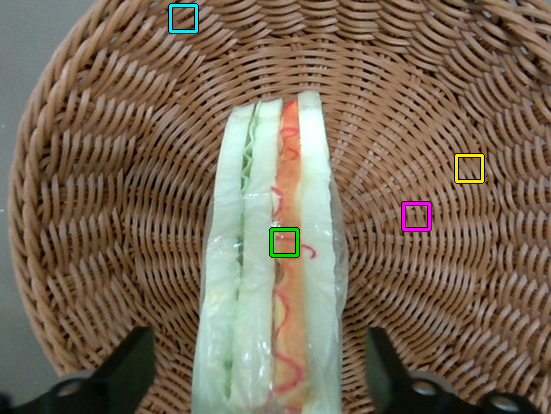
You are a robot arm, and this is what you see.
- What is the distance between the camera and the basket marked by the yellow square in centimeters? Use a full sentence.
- The basket marked by the yellow square appears at a camera distance of 20.9 centimetres.
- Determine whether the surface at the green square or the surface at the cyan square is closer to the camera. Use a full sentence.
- Between the surface at the cyan square and the surface at the green square, the nearer to the camera turns out to be the surface at the green square.
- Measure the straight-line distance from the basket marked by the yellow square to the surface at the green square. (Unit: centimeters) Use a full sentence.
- The basket marked by the yellow square and the surface at the green square are 12.8 centimetres apart.
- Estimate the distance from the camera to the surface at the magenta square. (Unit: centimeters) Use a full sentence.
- From where the picture was taken, the surface at the magenta square is about 21.5 centimetres away.
